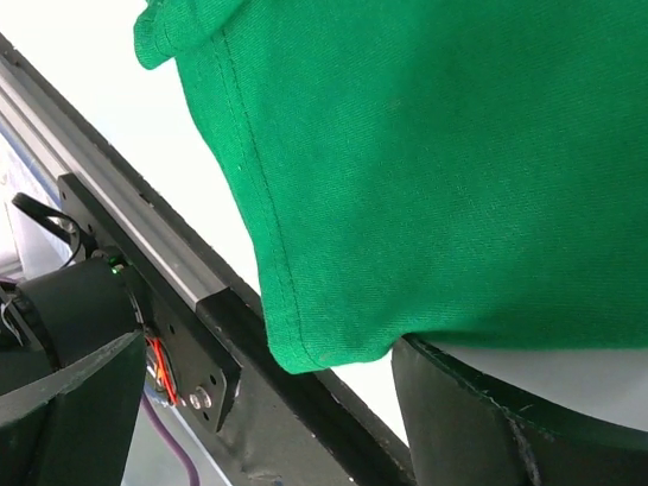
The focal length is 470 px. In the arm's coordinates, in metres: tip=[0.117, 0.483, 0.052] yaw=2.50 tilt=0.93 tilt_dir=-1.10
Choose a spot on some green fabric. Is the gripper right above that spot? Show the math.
Green fabric: at (432, 161)
Where the gripper would land: (328, 311)
Error right in the image ≈ 0.030 m
Error up in the image ≈ 0.059 m
Image right, in the arm's axes = (cos(yaw), sin(yaw)) = (cos(2.50), sin(2.50)) = (-0.801, 0.598)
Image up, in the arm's axes = (-sin(yaw), cos(yaw)) = (-0.598, -0.801)
Move = error right × image right + error up × image up = 0.030 × (-0.801, 0.598) + 0.059 × (-0.598, -0.801) = (-0.059, -0.029) m
Goal = tip + move = (0.117, 0.483) + (-0.059, -0.029) = (0.058, 0.454) m
Length of the move = √((-0.059)² + (-0.029)²) = 0.066 m
Lined up (within 0.02 m)? 0.066 ≥ 0.02, so no
